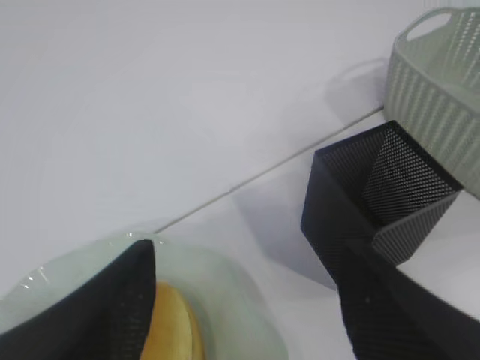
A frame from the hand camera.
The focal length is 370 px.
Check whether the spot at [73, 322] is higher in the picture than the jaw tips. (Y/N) N.
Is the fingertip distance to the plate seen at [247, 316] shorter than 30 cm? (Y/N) Y.
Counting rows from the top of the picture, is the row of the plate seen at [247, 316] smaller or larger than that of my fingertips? Larger.
